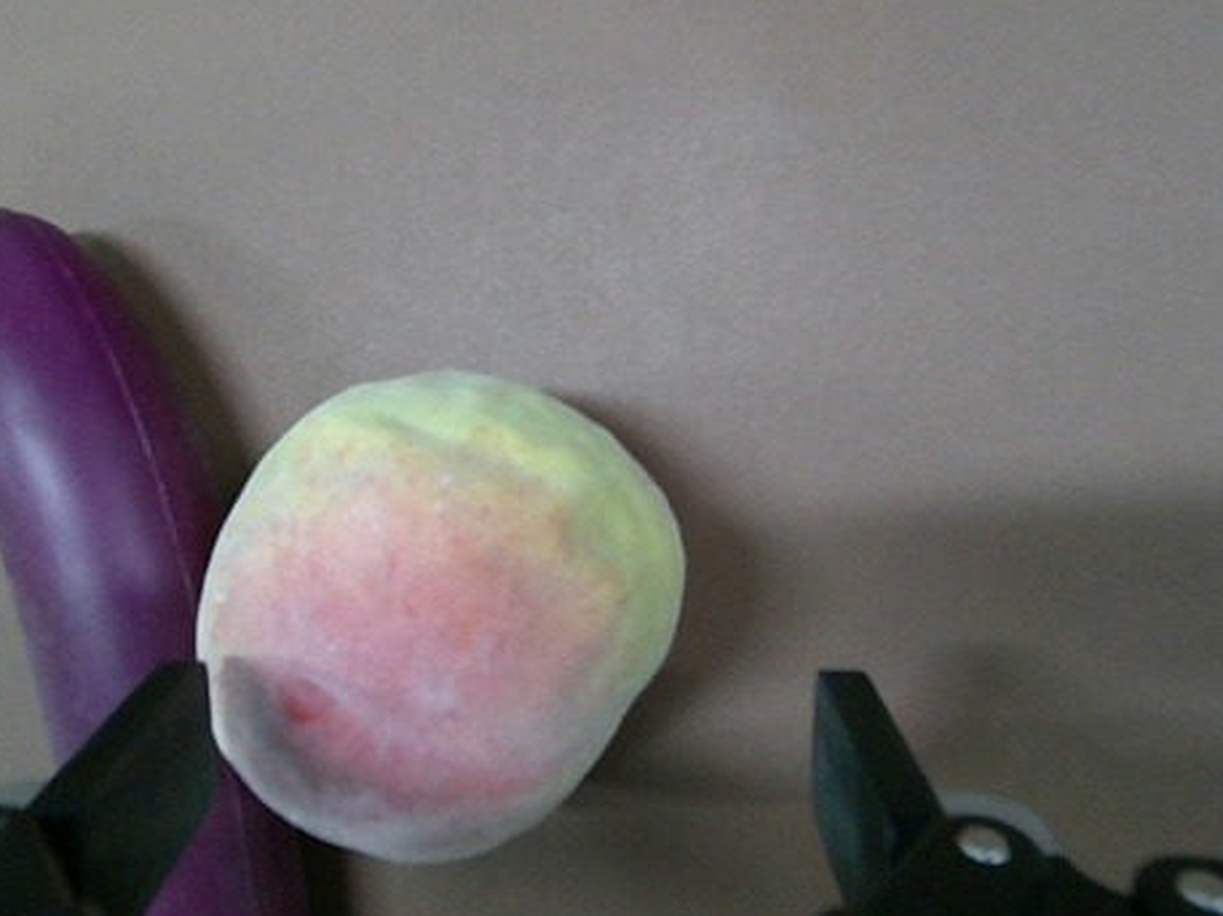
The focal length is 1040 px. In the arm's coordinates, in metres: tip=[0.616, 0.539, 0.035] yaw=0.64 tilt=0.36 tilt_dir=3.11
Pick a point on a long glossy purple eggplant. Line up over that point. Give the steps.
Long glossy purple eggplant: pixel (86, 456)
Where the gripper would land: (522, 692)
Gap right in the image ~ -0.087 m
Gap up in the image ~ 0.037 m
Image right, in the arm's axes = (cos(yaw), sin(yaw)) = (cos(0.64), sin(0.64)) = (0.802, 0.597)
Image up, in the arm's axes = (-sin(yaw), cos(yaw)) = (-0.597, 0.802)
Move = gap right * image right + gap up * image up = -0.087 * (0.802, 0.597) + 0.037 * (-0.597, 0.802) = (-0.092, -0.022) m
Goal = tip + move = (0.616, 0.539) + (-0.092, -0.022) = (0.524, 0.517) m
Distance to move = sqrt((-0.092)**2 + (-0.022)**2) = 0.095 m
Lined up to begin with (within 0.02 m)? 0.095 >= 0.02, so no
